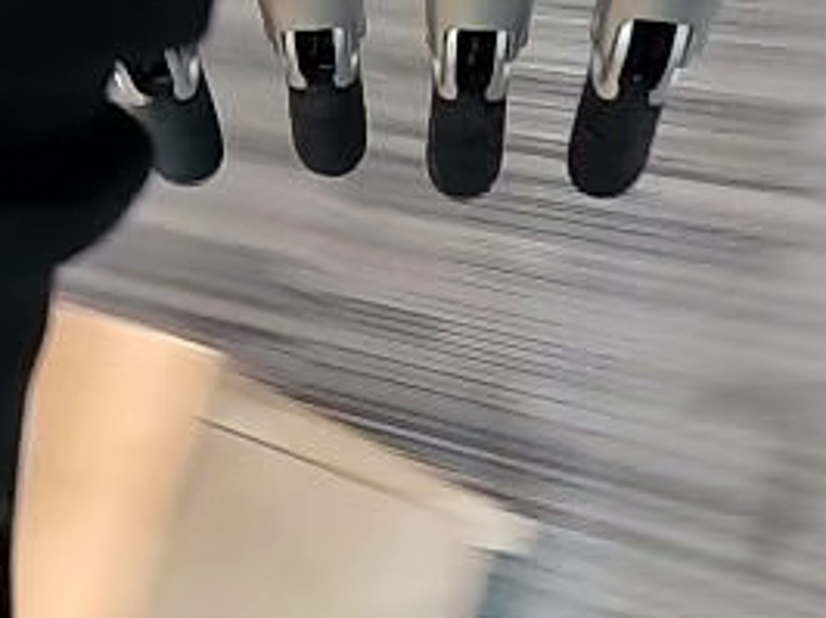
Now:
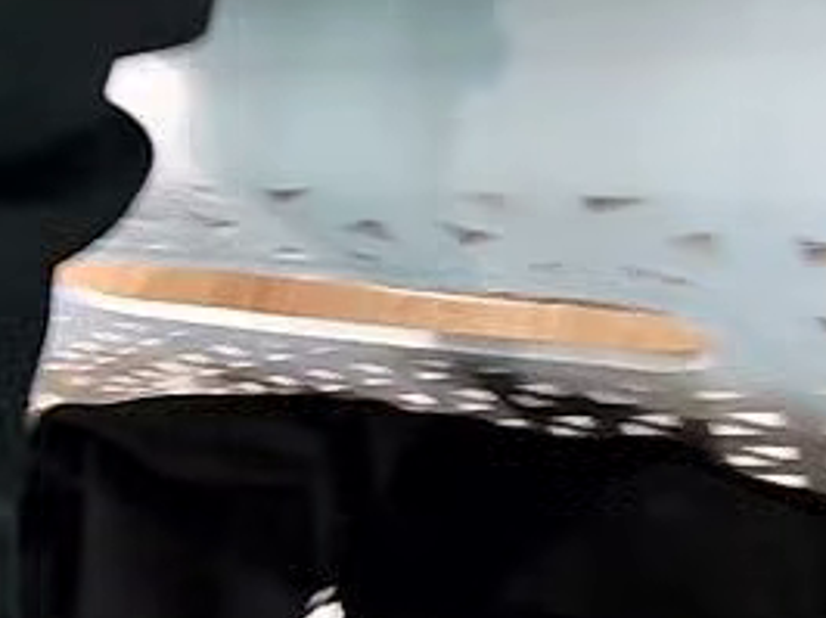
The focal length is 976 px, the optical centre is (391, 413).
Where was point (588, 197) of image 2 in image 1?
out of view
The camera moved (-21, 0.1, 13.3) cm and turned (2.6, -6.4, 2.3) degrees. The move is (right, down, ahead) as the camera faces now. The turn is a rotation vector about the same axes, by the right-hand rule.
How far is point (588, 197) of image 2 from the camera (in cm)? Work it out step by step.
Match in image 1: out of view, so can't triangulate
Estimated depth ~ 8.4 cm
